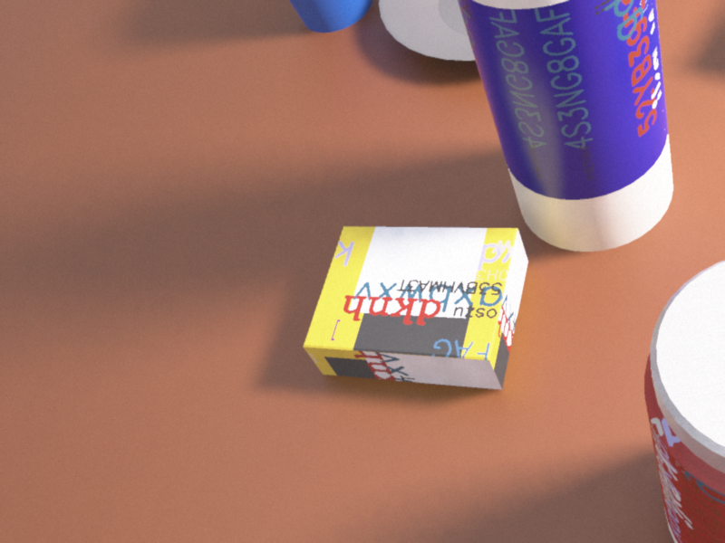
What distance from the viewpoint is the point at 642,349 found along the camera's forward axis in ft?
1.32

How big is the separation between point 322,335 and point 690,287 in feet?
0.64

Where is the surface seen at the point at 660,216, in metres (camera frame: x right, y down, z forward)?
(0.144, -0.026, 0.437)

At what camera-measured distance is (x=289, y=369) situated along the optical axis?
458 mm

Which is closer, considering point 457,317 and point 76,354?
point 457,317

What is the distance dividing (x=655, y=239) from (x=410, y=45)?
0.20m

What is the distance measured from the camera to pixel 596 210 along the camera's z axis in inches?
16.33

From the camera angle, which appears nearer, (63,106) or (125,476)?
(125,476)

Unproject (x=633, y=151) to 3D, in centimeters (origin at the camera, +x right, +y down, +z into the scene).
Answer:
(11.7, -5.2, 39.1)

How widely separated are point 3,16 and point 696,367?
702 millimetres

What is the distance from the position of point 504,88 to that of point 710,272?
0.434ft

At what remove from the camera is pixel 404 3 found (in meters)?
0.58

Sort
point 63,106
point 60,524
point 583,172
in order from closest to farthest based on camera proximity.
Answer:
point 583,172 → point 60,524 → point 63,106

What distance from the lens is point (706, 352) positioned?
25.9 cm

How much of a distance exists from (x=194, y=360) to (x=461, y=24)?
0.873 feet

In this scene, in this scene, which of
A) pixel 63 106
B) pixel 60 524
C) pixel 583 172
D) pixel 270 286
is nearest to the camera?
pixel 583 172

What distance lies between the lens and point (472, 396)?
41.5 cm

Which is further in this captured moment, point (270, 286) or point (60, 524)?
point (270, 286)

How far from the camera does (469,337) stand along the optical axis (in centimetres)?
40.0

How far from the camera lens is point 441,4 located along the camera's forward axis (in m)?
0.58

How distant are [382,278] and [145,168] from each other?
0.749 feet

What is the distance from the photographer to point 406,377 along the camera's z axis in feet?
1.40

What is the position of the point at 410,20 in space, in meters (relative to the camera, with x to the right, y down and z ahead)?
(0.031, -0.159, 0.570)
